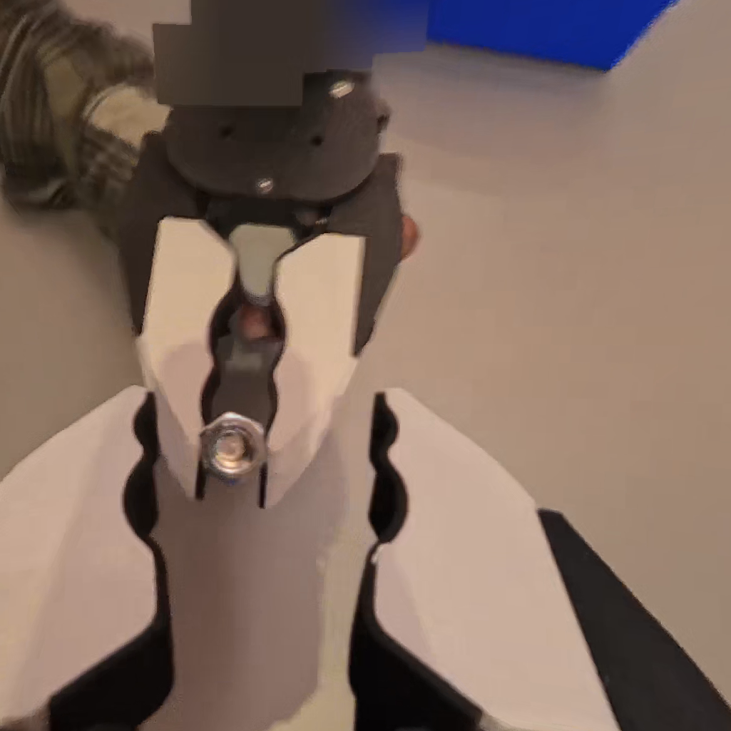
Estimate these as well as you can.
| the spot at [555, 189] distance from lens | 41.9 centimetres |
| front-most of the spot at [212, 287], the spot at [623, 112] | the spot at [212, 287] |
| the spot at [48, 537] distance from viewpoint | 7.4 centimetres |
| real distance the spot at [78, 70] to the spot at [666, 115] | 38.2 centimetres |
